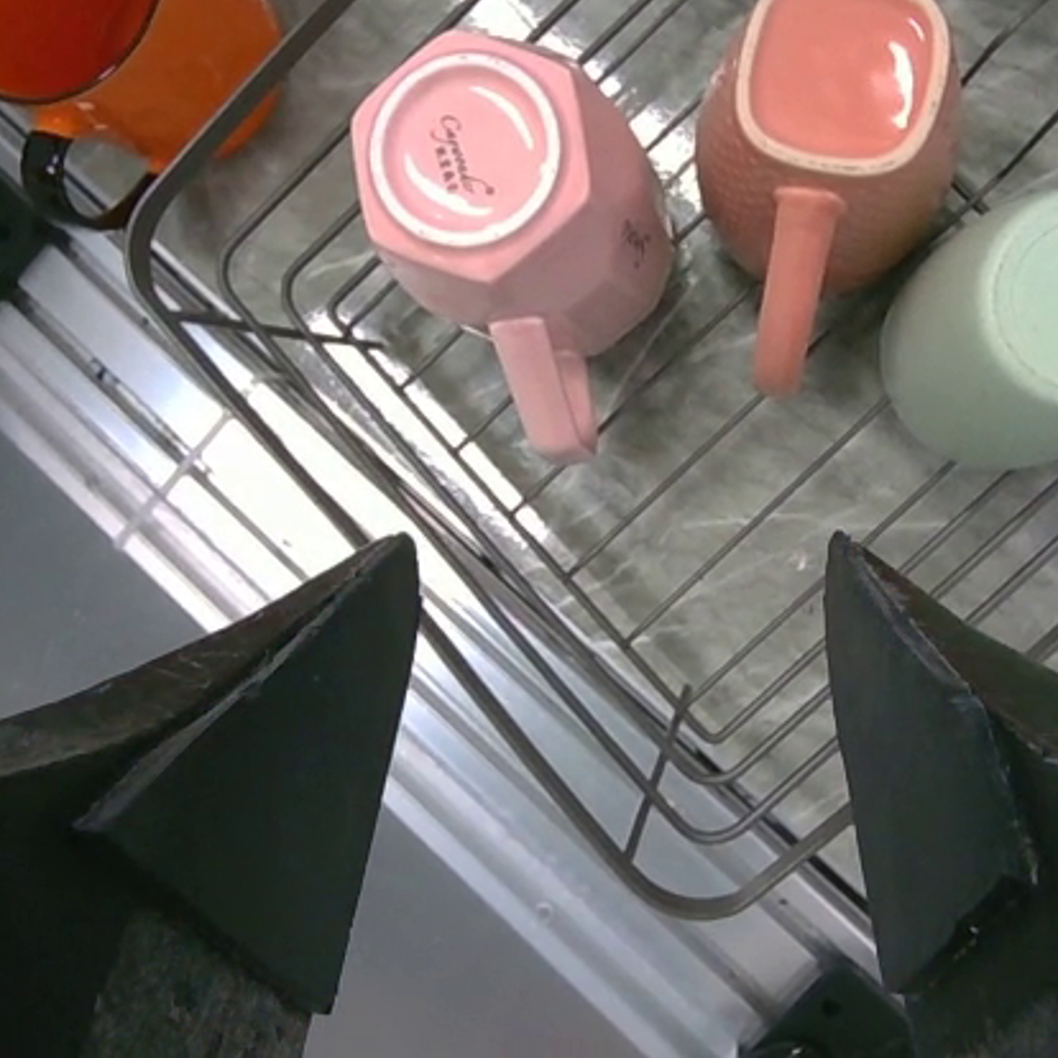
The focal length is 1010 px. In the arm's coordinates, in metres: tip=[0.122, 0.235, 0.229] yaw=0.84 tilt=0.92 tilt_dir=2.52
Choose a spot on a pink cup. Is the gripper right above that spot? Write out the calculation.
Pink cup: pixel (824, 100)
Spot straight below the gripper: (728, 513)
Offset right in the picture ≈ 0.034 m
Offset up in the picture ≈ 0.103 m
Picture right, in the arm's axes = (cos(yaw), sin(yaw)) = (cos(0.84), sin(0.84)) = (0.667, 0.745)
Picture up, in the arm's axes = (-sin(yaw), cos(yaw)) = (-0.745, 0.667)
Move = offset right · picture right + offset up · picture up = 0.034 · (0.667, 0.745) + 0.103 · (-0.745, 0.667) = (-0.054, 0.094) m
Goal = tip + move = (0.122, 0.235) + (-0.054, 0.094) = (0.068, 0.329) m
Length of the move = √((-0.054)² + 0.094²) = 0.108 m
Lined up (within 0.02 m)? 0.108 ≥ 0.02, so no
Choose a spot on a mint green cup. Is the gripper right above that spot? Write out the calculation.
Mint green cup: pixel (1046, 323)
Spot straight below the gripper: (728, 513)
Offset right in the picture ≈ 0.084 m
Offset up in the picture ≈ 0.049 m
Picture right, in the arm's axes = (cos(yaw), sin(yaw)) = (cos(0.84), sin(0.84)) = (0.667, 0.745)
Picture up, in the arm's axes = (-sin(yaw), cos(yaw)) = (-0.745, 0.667)
Move = offset right · picture right + offset up · picture up = 0.084 · (0.667, 0.745) + 0.049 · (-0.745, 0.667) = (0.020, 0.095) m
Goal = tip + move = (0.122, 0.235) + (0.020, 0.095) = (0.142, 0.330) m
Length of the move = √(0.020² + 0.095²) = 0.097 m
Lined up (within 0.02 m)? 0.097 ≥ 0.02, so no
